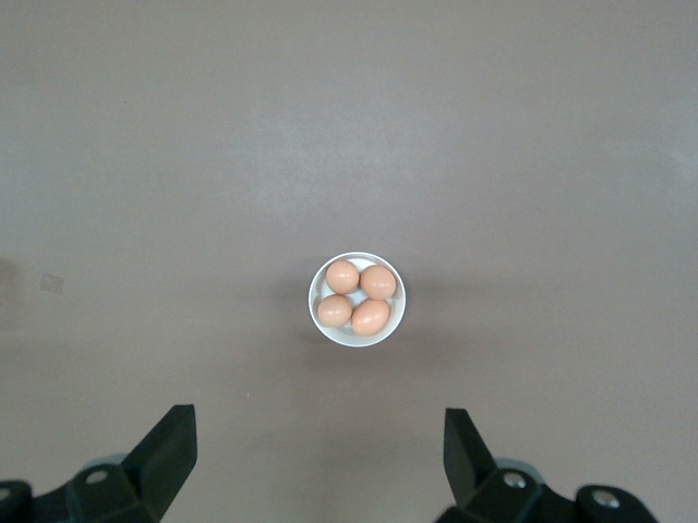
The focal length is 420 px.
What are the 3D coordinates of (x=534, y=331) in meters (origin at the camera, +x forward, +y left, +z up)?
(0.577, -0.251, -0.094)

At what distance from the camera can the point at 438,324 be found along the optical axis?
22.65 inches

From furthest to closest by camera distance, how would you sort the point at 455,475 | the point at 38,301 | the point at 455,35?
the point at 38,301, the point at 455,35, the point at 455,475

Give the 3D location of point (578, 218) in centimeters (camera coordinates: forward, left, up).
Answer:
(55.9, -30.2, 6.0)

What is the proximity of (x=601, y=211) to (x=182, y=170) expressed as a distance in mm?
556

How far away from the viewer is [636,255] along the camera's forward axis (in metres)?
0.565

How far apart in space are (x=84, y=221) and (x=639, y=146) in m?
0.739

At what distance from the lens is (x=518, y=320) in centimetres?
57.5

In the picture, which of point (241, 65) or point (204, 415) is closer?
point (241, 65)

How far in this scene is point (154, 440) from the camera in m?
0.123

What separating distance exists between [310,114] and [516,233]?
0.312m

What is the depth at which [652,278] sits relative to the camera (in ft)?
1.865

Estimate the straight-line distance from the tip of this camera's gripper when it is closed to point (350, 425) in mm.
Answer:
461

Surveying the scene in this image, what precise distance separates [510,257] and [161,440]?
520mm

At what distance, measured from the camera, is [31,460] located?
23.50 inches

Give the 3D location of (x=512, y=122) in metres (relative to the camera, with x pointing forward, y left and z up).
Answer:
(0.543, -0.207, 0.182)

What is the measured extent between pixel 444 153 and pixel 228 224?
0.298m

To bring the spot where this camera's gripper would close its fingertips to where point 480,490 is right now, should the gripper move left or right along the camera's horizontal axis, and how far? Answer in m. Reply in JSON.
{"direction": "right", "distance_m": 0.043}

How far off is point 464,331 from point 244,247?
12.49 inches

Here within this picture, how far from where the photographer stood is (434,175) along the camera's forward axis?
0.551 m

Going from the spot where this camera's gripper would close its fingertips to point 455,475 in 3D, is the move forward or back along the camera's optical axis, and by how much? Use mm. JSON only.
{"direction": "back", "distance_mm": 31}

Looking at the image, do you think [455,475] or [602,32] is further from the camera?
[602,32]

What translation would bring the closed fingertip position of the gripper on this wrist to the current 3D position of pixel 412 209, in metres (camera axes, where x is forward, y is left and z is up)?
(0.392, -0.091, 0.130)

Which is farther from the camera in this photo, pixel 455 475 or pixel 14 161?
pixel 14 161

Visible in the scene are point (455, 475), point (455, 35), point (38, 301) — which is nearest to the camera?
point (455, 475)

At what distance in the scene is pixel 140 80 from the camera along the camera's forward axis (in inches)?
21.06

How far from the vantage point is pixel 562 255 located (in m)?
0.564
